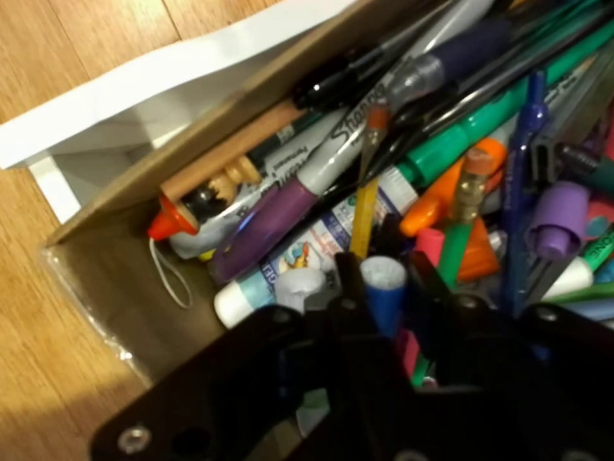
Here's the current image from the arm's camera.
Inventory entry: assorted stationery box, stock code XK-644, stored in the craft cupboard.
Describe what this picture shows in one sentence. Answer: A black gripper is held over a cardboard box full of markers, pencils and other stationery on a wooden floor.
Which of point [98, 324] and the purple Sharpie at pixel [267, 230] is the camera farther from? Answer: The purple Sharpie at pixel [267, 230]
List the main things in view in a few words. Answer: Markers, pens, pencils, glue stick, box, gripper
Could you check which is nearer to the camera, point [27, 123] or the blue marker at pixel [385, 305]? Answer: The blue marker at pixel [385, 305]
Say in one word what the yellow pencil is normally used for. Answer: Writing
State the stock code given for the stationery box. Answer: XK-644
